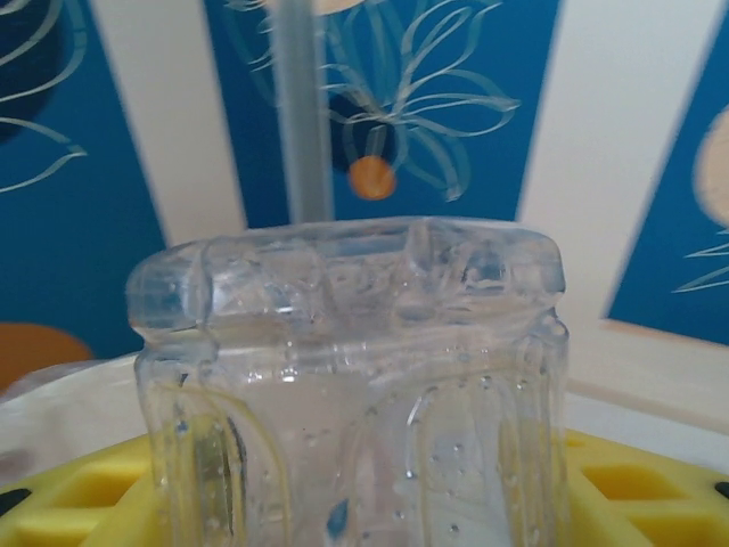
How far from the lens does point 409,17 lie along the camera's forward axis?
45.7 centimetres

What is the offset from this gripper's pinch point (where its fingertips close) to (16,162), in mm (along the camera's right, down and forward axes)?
(-221, -104, 186)

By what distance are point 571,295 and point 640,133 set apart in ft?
0.668

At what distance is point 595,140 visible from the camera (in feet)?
1.473

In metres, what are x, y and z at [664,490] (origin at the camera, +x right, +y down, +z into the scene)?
(0.043, 0.031, 0.064)

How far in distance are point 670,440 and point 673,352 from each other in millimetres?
112

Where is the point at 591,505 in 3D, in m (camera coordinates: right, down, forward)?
(0.031, 0.032, 0.061)

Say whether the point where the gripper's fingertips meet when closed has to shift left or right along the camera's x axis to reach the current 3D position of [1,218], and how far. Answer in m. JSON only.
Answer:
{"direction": "left", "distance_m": 0.229}

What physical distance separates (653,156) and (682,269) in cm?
13.5

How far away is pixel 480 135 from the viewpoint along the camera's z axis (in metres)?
0.493

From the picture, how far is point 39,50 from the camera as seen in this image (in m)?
0.277

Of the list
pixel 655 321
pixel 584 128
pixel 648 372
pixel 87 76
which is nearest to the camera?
pixel 87 76

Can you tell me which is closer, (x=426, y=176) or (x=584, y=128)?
(x=584, y=128)

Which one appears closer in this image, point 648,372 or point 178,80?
point 178,80

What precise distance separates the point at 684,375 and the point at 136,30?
68.1 centimetres

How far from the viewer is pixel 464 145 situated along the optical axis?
505 millimetres

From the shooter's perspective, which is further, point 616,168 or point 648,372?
point 648,372

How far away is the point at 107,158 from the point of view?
0.336 m

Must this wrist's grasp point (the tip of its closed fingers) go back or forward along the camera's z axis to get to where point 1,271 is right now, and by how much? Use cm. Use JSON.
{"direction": "forward", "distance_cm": 19.1}

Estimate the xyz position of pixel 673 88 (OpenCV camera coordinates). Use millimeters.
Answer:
(279, -167, 401)

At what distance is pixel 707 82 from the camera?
0.390 meters

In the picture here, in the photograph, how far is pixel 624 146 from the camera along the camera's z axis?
1.448 ft

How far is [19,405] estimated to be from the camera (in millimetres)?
244

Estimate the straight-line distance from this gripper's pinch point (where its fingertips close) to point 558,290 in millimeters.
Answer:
519

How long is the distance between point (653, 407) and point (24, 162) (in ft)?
2.350

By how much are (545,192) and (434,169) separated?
0.421 ft

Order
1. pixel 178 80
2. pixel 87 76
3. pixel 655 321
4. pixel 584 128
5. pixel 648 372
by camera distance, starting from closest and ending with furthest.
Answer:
pixel 87 76
pixel 178 80
pixel 584 128
pixel 655 321
pixel 648 372
